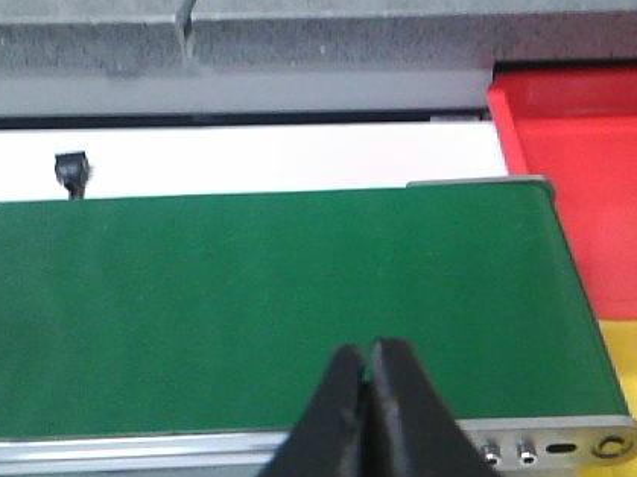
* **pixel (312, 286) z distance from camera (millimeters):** 347
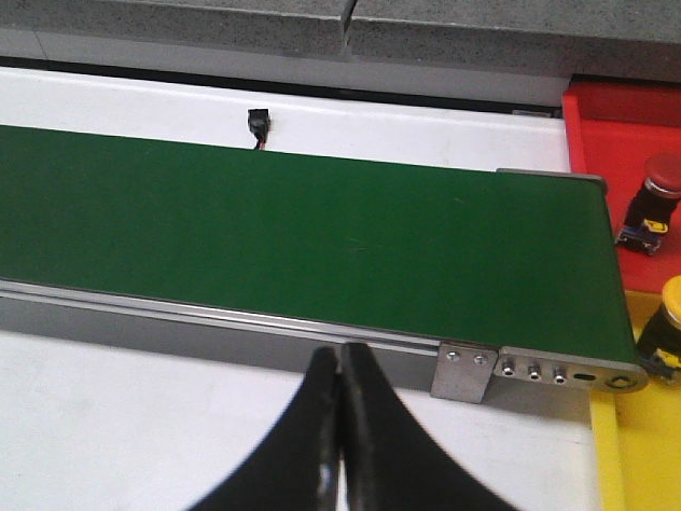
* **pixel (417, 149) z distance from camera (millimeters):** 517
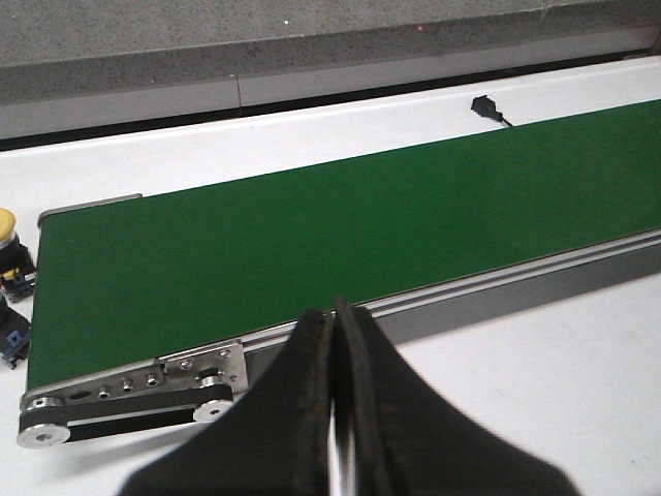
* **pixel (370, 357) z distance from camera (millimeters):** 93
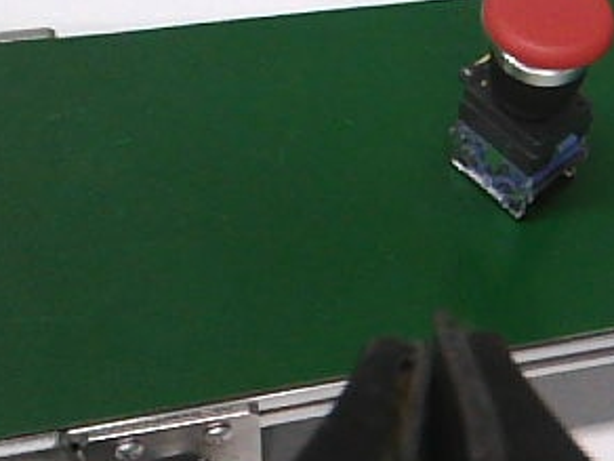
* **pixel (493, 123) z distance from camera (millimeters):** 309
